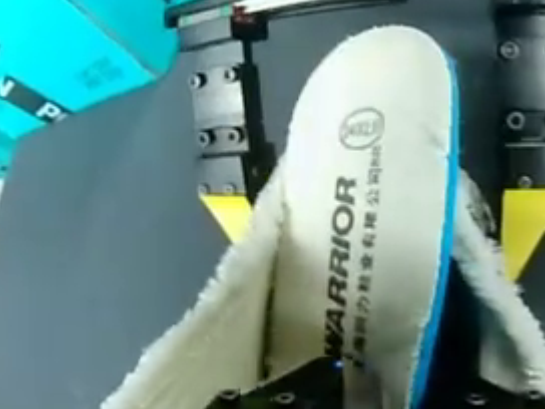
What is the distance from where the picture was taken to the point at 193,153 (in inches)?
9.26

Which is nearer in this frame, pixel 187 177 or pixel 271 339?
pixel 271 339

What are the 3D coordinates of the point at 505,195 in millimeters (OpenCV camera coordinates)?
(63, -3, 103)

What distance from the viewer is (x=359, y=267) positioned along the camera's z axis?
0.111 m

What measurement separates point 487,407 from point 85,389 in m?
0.231

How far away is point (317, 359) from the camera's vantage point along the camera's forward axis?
10.3 cm

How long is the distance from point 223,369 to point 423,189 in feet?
0.229

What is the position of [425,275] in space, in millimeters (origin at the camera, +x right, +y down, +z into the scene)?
(38, 18, 99)

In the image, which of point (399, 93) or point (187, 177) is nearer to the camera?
point (399, 93)

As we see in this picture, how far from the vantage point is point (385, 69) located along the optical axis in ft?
0.375

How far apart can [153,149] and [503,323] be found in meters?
0.222

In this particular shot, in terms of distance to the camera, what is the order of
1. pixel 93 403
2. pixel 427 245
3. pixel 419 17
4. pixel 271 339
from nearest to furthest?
pixel 427 245 < pixel 271 339 < pixel 419 17 < pixel 93 403

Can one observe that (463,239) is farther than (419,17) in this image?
No

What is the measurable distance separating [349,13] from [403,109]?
0.437ft

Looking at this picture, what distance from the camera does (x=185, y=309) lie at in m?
0.200

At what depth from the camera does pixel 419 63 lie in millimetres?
109

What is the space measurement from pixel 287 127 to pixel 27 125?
0.314 m

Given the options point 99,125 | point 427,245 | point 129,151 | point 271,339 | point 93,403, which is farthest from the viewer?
point 99,125

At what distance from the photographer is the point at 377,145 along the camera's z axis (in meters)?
0.115

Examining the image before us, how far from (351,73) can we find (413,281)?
0.207 ft

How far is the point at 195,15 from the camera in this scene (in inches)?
5.24

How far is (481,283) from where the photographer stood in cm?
9.4

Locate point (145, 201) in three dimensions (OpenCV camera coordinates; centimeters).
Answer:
(-7.6, -0.2, 24.3)
